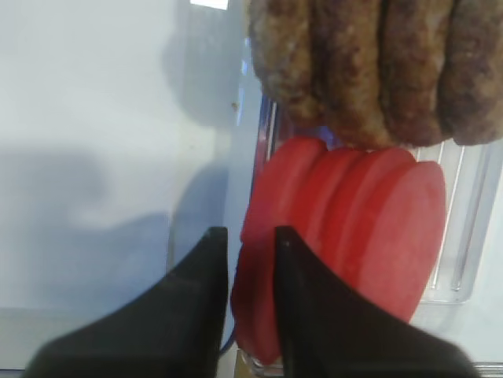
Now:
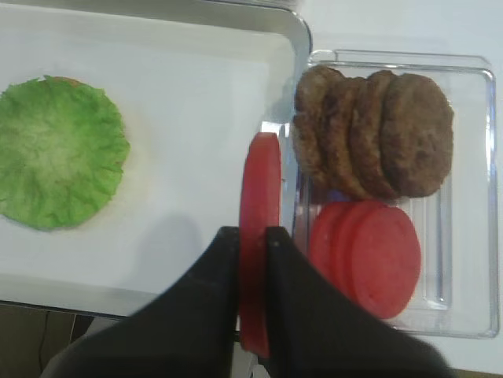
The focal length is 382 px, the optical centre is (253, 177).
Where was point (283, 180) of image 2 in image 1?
[227, 96]
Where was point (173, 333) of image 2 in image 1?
on the gripper
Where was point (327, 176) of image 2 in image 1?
[319, 108]
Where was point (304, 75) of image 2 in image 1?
out of view
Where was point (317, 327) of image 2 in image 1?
on the gripper
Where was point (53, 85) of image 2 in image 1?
out of view
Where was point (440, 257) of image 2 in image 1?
[469, 230]
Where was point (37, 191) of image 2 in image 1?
out of view
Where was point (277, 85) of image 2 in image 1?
out of view
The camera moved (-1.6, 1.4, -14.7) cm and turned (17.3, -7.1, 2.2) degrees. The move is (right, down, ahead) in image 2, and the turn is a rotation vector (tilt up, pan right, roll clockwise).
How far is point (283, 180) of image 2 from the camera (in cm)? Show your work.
Same point in image 1: (227, 96)
Lens distortion: small
With the camera's turn undone = (227, 96) rotated by (-17.3, 7.1, -2.2) degrees = (274, 213)
Disparity in y = 213 - 180 = 33 px
Pixels from centre = 213 - 177 = 36 px
Depth = (focal length * move down - pixels from centre * move ahead) / disparity = (382 * 1.4 - 36 * (-14.7)) / 33 = (534.8 - (-529.2)) / 33 = 1064 / 33 = 32.2 cm
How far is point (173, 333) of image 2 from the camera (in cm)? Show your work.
Same point in image 1: it moves with the camera, so can't triangulate
Depth by eye: about 6.1 cm
